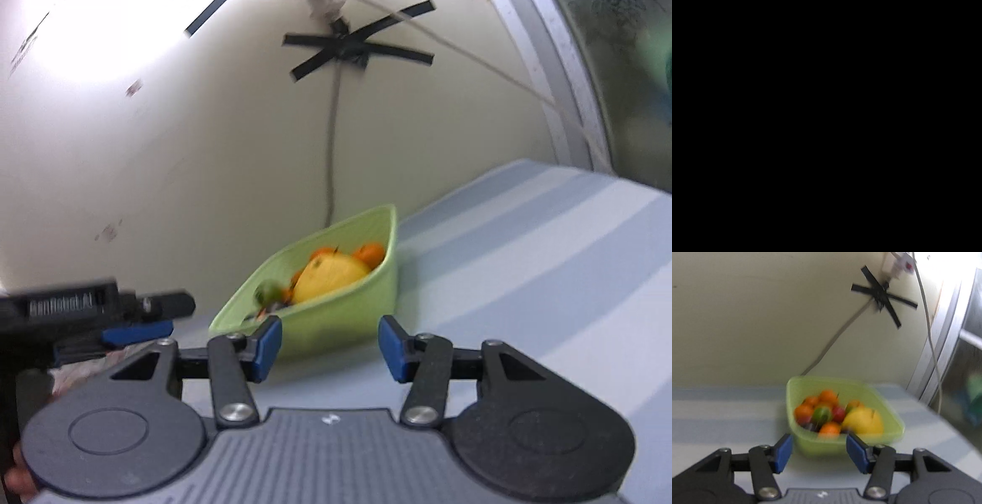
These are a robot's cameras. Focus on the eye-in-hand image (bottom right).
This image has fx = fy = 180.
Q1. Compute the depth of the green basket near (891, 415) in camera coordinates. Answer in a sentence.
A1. The camera is separated from the green basket near (891, 415) by 28.8 cm.

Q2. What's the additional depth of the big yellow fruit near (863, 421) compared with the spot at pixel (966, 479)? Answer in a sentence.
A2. The camera's distance to the big yellow fruit near (863, 421) is greater than its distance to the spot at pixel (966, 479) by 19.4 cm.

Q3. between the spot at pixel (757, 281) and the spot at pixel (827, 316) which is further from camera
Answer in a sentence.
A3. Of the spot at pixel (757, 281) and the spot at pixel (827, 316), the more remote from the camera is the spot at pixel (827, 316).

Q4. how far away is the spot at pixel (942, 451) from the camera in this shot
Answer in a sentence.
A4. Along the camera's viewing axis, the spot at pixel (942, 451) is 29.9 cm out.

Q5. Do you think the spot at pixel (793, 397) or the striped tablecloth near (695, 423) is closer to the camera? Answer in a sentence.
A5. Weighing the spot at pixel (793, 397) against the striped tablecloth near (695, 423) for camera distance, the nearer is the striped tablecloth near (695, 423).

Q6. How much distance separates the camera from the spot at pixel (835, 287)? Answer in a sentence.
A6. Seen from the camera, the spot at pixel (835, 287) lies at a depth of 37.1 cm.

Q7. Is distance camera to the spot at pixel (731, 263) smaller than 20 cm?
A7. No

